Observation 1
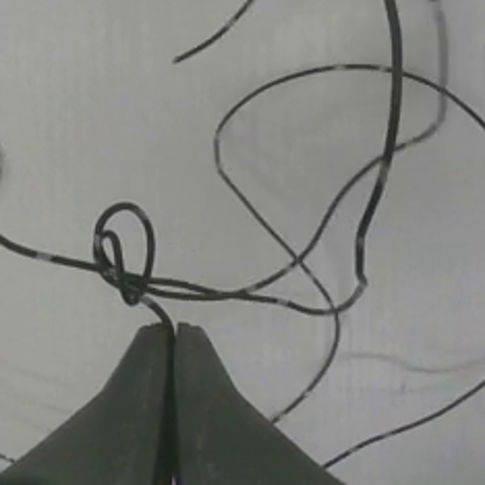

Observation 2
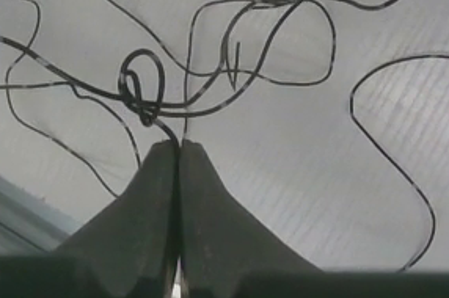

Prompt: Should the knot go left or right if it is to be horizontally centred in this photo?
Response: right

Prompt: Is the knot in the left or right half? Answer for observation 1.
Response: left

